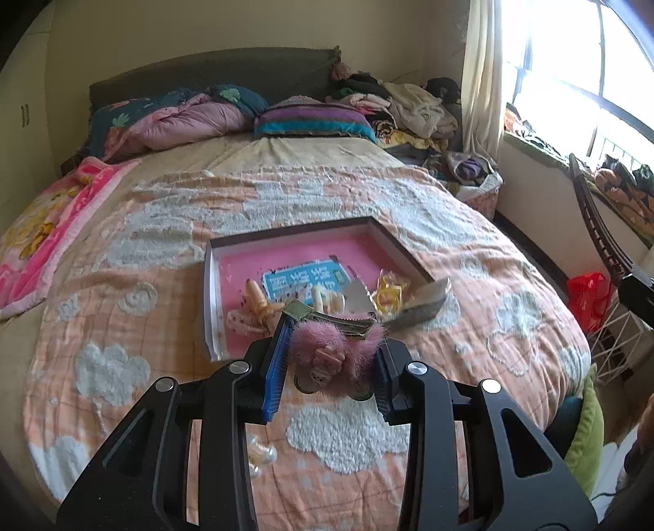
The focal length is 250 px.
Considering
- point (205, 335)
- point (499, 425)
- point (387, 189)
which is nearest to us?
point (499, 425)

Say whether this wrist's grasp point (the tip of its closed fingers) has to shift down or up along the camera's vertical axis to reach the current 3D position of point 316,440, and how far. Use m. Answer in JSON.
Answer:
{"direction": "down", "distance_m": 0.145}

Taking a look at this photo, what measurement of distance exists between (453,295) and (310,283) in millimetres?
228

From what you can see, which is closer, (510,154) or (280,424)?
(280,424)

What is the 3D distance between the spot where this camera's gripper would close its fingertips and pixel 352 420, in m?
0.165

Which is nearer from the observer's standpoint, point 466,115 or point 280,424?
point 280,424

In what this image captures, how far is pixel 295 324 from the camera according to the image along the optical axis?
0.106 meters

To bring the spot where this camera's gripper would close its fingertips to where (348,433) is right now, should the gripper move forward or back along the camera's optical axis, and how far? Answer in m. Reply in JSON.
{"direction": "forward", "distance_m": 0.082}

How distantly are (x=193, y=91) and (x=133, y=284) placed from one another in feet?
4.342

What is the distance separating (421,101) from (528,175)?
0.935 meters

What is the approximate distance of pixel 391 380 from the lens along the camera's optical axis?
0.244 feet

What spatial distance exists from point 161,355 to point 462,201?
161.6 centimetres

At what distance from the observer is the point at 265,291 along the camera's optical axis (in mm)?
349

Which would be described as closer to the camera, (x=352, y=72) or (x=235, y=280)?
(x=235, y=280)

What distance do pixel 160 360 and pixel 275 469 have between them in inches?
7.25

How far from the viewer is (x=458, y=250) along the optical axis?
0.467 metres

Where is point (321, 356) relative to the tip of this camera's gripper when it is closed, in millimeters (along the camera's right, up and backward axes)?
(-2, -2, 40)

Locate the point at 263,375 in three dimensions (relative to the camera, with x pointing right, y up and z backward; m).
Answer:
(-0.021, -0.038, -0.075)

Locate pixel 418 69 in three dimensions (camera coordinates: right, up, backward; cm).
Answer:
(89.0, 184.1, -179.4)

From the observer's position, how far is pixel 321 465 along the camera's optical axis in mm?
183

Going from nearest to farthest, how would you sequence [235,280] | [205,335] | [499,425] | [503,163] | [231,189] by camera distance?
[499,425] → [205,335] → [235,280] → [231,189] → [503,163]

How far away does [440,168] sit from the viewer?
1.480 m

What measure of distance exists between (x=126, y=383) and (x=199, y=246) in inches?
10.79

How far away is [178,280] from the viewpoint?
345mm

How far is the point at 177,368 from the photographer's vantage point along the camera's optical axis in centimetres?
23.9

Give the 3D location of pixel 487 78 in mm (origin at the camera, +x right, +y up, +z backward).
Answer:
(1160, 1304, -1164)

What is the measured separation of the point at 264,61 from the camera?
1.476 meters
